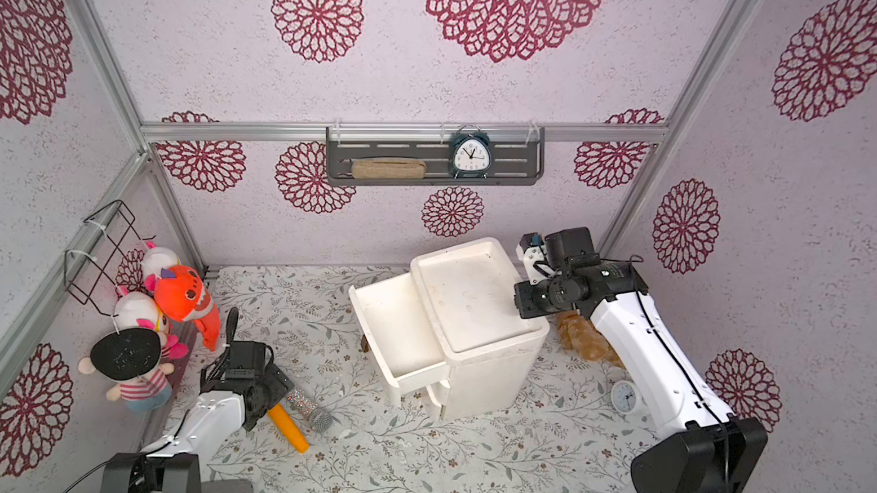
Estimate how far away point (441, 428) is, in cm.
92.5
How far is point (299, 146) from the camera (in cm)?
99.7
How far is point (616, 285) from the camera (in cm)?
55.0
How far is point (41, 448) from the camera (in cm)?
70.1
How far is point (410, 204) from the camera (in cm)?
113.3
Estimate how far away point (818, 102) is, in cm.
65.2
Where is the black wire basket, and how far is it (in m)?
(93, 274), 0.773 m
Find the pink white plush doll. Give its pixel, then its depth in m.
(140, 310), 0.874 m
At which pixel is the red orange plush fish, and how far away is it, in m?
(181, 295), 0.911 m
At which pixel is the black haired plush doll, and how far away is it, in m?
(129, 356), 0.777 m
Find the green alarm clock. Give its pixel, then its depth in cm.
(471, 154), 91.5 cm
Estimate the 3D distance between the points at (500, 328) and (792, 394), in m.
0.479
